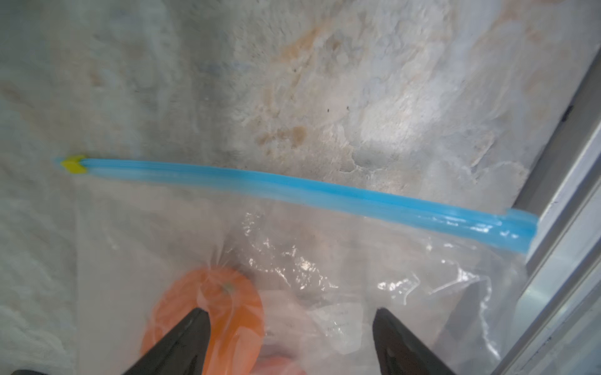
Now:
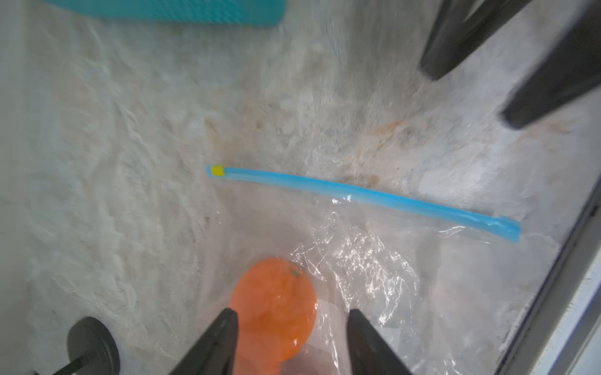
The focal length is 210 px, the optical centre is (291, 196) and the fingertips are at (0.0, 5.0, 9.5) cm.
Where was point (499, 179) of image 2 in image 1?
[464, 98]
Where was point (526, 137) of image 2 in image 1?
[502, 21]
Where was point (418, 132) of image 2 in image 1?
[348, 43]
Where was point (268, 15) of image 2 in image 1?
out of view
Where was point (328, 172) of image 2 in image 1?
[232, 138]
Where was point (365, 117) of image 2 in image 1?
[262, 30]
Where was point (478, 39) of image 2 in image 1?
out of view
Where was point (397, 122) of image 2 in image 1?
[314, 29]
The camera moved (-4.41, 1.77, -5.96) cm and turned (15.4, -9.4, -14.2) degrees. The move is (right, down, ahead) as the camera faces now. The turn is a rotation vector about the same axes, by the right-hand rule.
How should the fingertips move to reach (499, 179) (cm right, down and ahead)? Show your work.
In image 1: (464, 98)
Lens distortion: small
With the camera's turn undone = (464, 98) rotated by (-15.4, 9.4, 14.2) degrees = (532, 202)
Disparity in x = 532 − 499 = 33 px
Pixels from centre = 532 − 291 = 241 px
Depth = (focal length × move right − pixels from centre × move ahead) ÷ disparity = (210 × (-4.41) − 241 × (-5.96)) ÷ 33 = (-926.1 − (-1436.36)) ÷ 33 = 510.26 ÷ 33 = 15.5 cm
Right of the camera = (x − centre x) × depth ÷ focal length = (499 − 291) × 15.5 ÷ 210 = 15.4 cm
Down from the camera = (y − centre y) × depth ÷ focal length = (179 − 196) × 15.5 ÷ 210 = -1.3 cm
From the fingertips = (right, down, depth) − fingertips = (15.4, -1.3, 15.5) − (0.0, 5.0, 9.5) = (15.4, -6.3, 6.0) cm
Is that point where the fingertips would close? no
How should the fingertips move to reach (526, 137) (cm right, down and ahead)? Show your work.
In image 1: (502, 21)
Lens distortion: small
With the camera's turn undone = (502, 21) rotated by (-15.4, 9.4, 14.2) degrees = (577, 136)
Disparity in x = 577 − 526 = 51 px
Pixels from centre = 577 − 291 = 286 px
Depth = (focal length × move right − pixels from centre × move ahead) ÷ disparity = (210 × (-4.41) − 286 × (-5.96)) ÷ 51 = (-926.1 − (-1704.56)) ÷ 51 = 778.46 ÷ 51 = 15.3 cm
Right of the camera ≈ 17.1 cm
Down from the camera ≈ -4.1 cm
From the fingertips = (right, down, depth) − fingertips = (17.1, -4.1, 15.3) − (0.0, 5.0, 9.5) = (17.1, -9.1, 5.8) cm
Is that point where the fingertips would close? no
